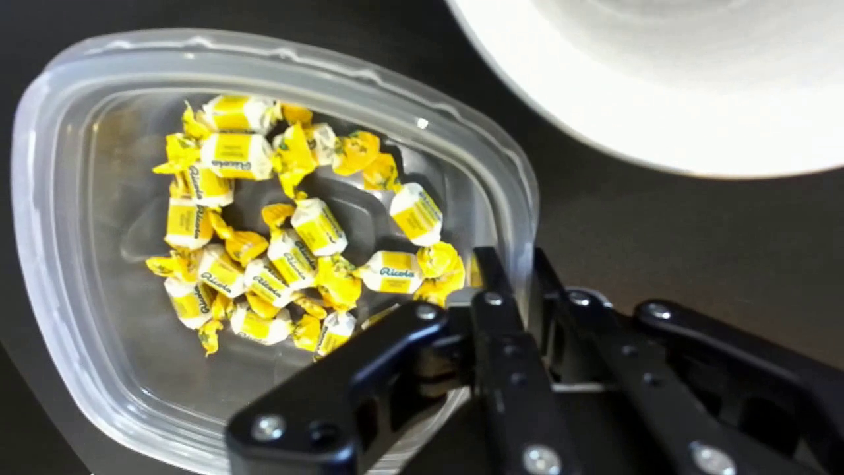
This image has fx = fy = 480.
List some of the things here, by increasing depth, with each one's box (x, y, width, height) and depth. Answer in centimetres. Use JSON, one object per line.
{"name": "yellow wrapped candy", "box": [196, 94, 87, 41], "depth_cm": 18.1}
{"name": "yellow wrapped candy", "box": [271, 123, 47, 77], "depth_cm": 18.6}
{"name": "yellow wrapped candy", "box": [332, 131, 48, 45], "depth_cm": 18.9}
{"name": "yellow wrapped candy", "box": [389, 183, 54, 64], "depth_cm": 19.0}
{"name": "yellow wrapped candy", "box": [362, 153, 39, 39], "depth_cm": 19.4}
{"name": "yellow wrapped candy", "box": [291, 198, 57, 59], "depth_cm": 19.5}
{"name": "yellow wrapped candy", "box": [414, 243, 52, 64], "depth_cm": 19.7}
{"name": "yellow wrapped candy", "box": [164, 196, 50, 54], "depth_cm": 20.0}
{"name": "yellow wrapped candy", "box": [210, 211, 59, 55], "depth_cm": 20.4}
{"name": "yellow wrapped candy", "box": [198, 244, 48, 54], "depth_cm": 20.7}
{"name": "yellow wrapped candy", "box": [353, 251, 71, 43], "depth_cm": 20.7}
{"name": "yellow wrapped candy", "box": [146, 249, 52, 34], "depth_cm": 20.7}
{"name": "yellow wrapped candy", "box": [317, 254, 45, 57], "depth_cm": 20.8}
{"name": "yellow wrapped candy", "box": [164, 278, 48, 52], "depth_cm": 21.3}
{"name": "yellow wrapped candy", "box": [231, 302, 62, 44], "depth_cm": 21.8}
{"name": "yellow wrapped candy", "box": [292, 315, 29, 37], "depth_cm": 22.3}
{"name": "yellow wrapped candy", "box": [198, 319, 26, 39], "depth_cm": 22.3}

